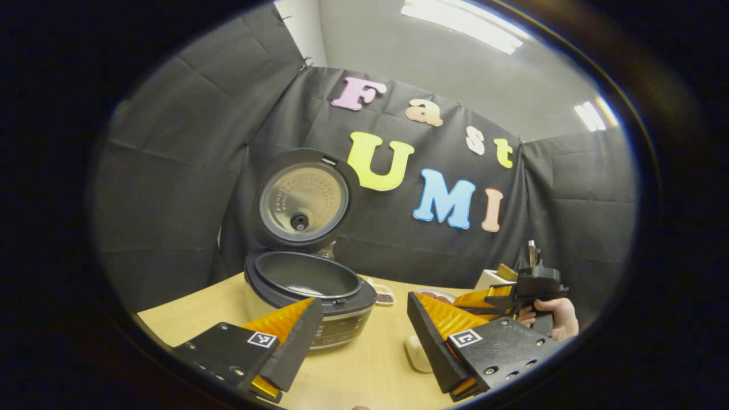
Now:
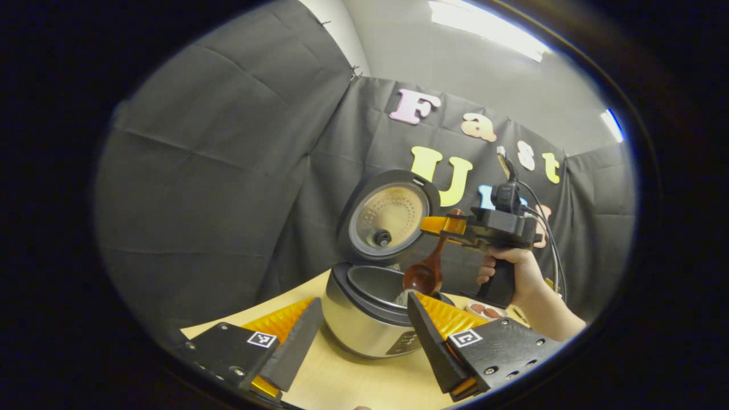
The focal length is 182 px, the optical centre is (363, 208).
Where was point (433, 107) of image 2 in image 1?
[377, 93]
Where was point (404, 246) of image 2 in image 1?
[326, 231]
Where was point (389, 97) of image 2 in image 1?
[334, 85]
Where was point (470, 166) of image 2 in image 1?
[412, 150]
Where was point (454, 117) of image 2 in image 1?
[399, 103]
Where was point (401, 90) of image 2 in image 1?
[347, 78]
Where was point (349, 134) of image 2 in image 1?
[288, 123]
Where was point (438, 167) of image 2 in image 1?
[377, 152]
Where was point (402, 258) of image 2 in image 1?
[328, 243]
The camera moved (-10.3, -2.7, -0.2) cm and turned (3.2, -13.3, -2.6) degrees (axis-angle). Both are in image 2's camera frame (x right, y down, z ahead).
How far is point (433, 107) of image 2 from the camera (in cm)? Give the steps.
Same point in image 1: (377, 93)
Lens distortion: too large to triangulate
Depth by eye ≈ 97.8 cm
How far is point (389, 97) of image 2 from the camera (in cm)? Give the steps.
Same point in image 1: (334, 85)
Lens distortion: too large to triangulate
Depth by eye ≈ 100.5 cm
